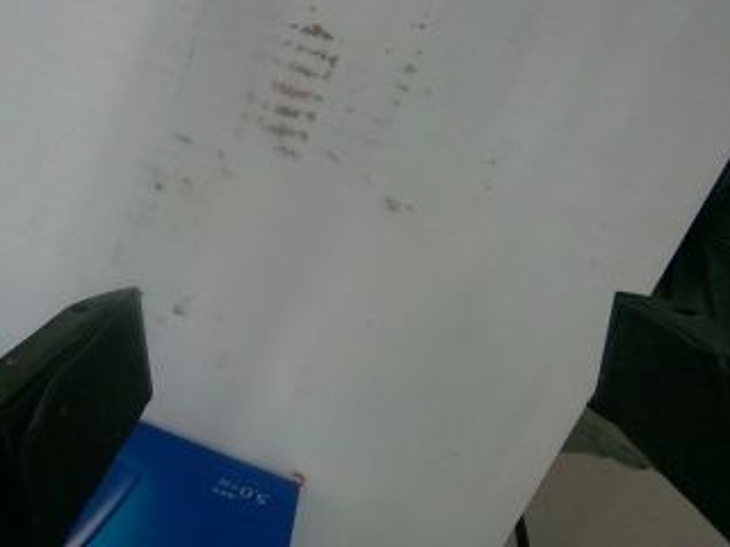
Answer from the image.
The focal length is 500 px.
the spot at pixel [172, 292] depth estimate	11.5 inches.
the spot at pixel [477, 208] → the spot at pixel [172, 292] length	7.4 inches.
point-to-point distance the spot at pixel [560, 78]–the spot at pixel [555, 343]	6.0 inches.
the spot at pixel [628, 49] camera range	10.9 inches.
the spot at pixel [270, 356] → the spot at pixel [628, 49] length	10.4 inches.
